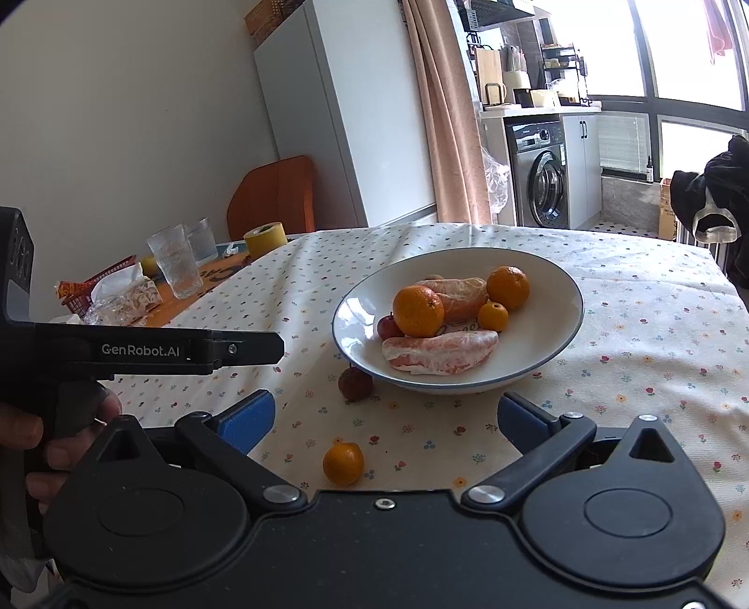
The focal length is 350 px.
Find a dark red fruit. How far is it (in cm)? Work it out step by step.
Pixel: (354, 383)
Endpoints: (347, 368), (363, 399)
Apparent size = sqrt((363 - 347)^2 + (399 - 368)^2) = 35 px
Real size: about 2.6 cm
Depth = focal length * real size / apparent size = 350 * 2.6 / 35 = 26.0 cm
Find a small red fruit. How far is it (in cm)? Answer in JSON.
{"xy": [386, 327], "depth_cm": 29.4}
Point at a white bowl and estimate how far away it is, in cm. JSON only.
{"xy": [365, 337], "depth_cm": 29.5}
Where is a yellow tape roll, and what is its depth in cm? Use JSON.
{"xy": [265, 237], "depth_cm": 61.6}
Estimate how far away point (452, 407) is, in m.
0.231
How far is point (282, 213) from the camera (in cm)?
120.5
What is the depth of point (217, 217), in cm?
130.7
